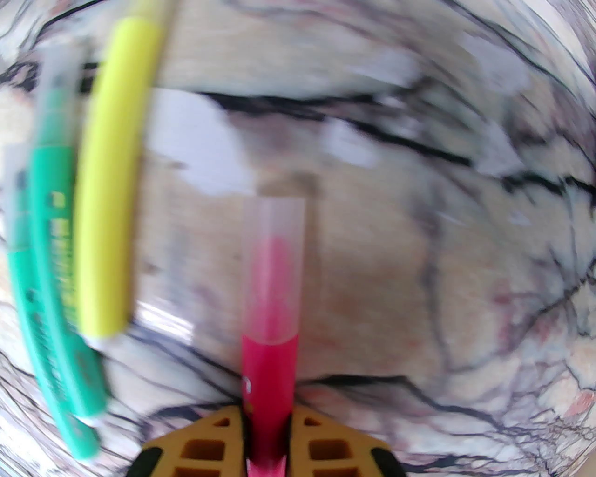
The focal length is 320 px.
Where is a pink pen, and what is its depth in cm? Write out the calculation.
Pixel: (274, 239)
Opposite edges: (243, 335), (297, 338)
Apparent size = √((297 - 243)² + (338 - 335)²) = 54 px
True size ≈ 1.4 cm
Depth = focal length × true size / apparent size = 320 × 1.4 / 54 = 8.3 cm
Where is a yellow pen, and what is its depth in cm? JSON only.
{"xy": [110, 146], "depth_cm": 7.2}
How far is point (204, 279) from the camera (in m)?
0.088
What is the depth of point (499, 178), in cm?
8.1
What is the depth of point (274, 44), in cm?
7.7
